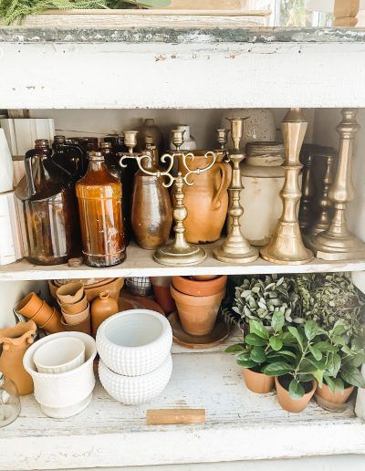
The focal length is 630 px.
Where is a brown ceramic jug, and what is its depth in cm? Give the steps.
Location: (151, 206)
Endpoints: (148, 149), (152, 248)
Size in pixels = √((152 − 148)² + (248 − 149)²) = 99 px
Real size ≈ 21.3 cm
Distance from the camera = focal length × real size / size in pixels = 630 × 21.3 / 99 = 135.5 cm
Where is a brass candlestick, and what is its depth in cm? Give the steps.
Location: (289, 197)
Endpoints: (286, 263), (295, 108)
Size in pixels = √((295 − 286)² + (263 − 108)²) = 155 px
Real size ≈ 32.1 cm
Distance from the camera = focal length × real size / size in pixels = 630 × 32.1 / 155 = 130.5 cm
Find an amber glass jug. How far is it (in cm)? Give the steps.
Location: (46, 209)
Endpoints: (38, 140), (53, 264)
Size in pixels = √((53 − 38)² + (264 − 140)²) = 125 px
Real size ≈ 25.5 cm
Distance from the camera = focal length × real size / size in pixels = 630 × 25.5 / 125 = 128.5 cm
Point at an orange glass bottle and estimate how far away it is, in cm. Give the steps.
Location: (100, 214)
Endpoints: (95, 151), (105, 266)
Size in pixels = √((105 − 95)² + (266 − 151)²) = 115 px
Real size ≈ 23.2 cm
Distance from the camera = focal length × real size / size in pixels = 630 × 23.2 / 115 = 127.1 cm
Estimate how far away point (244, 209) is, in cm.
136.1
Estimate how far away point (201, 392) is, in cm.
136.4
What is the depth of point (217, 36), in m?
1.070
